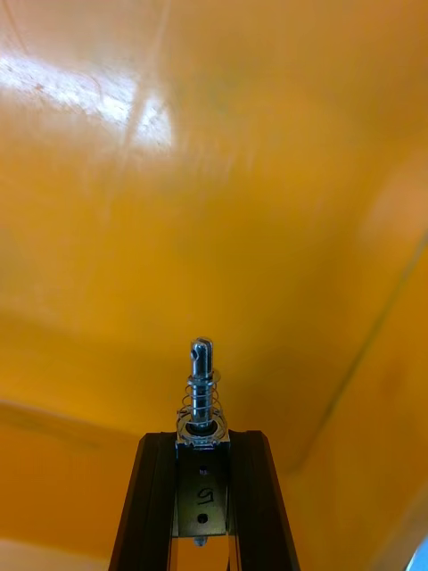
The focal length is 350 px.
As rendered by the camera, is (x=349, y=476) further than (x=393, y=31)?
Yes

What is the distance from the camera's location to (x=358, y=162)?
0.163m

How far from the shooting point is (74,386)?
191mm

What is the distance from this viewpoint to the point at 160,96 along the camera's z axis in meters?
0.150

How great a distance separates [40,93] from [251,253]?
0.117 m

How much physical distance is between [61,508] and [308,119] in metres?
0.206

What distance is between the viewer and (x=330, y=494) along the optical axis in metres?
0.185

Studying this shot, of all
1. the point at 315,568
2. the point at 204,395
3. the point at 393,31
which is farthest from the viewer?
the point at 315,568

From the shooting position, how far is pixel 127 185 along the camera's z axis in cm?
16.0

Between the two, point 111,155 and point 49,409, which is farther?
point 49,409

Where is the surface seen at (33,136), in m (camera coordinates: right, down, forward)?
(-0.075, -0.061, 0.152)

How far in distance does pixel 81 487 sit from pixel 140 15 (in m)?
0.212

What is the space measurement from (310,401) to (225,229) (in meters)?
0.112

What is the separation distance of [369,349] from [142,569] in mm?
164

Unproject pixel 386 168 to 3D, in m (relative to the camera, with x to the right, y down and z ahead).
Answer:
(0.085, -0.051, 0.164)

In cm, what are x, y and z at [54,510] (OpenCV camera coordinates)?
(-6.7, 10.4, 15.3)

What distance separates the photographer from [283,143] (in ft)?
0.520

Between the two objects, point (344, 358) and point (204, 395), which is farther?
point (344, 358)

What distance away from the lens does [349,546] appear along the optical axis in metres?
0.162

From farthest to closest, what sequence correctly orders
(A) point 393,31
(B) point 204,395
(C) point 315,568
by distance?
(C) point 315,568 → (A) point 393,31 → (B) point 204,395

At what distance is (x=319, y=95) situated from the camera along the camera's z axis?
0.153 m

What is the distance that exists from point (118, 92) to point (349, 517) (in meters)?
0.223

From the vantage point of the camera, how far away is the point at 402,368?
16.6 centimetres
